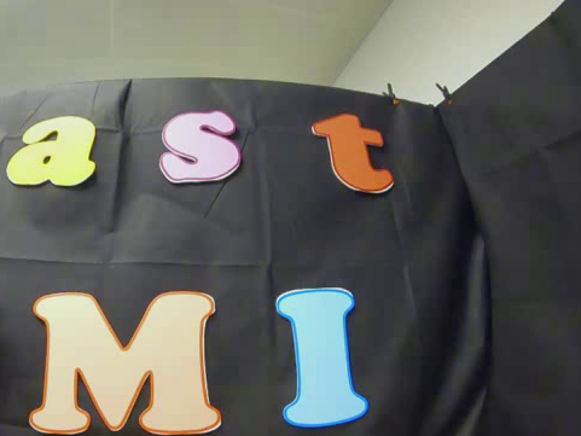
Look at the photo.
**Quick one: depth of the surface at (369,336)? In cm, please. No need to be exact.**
Looks like 74 cm.

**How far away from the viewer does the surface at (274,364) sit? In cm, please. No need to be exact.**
The surface at (274,364) sits about 66 cm away.

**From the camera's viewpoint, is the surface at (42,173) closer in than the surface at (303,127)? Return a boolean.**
true

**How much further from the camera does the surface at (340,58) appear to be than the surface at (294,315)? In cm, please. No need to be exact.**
160 cm behind.

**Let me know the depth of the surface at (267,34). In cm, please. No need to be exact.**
205 cm, roughly.

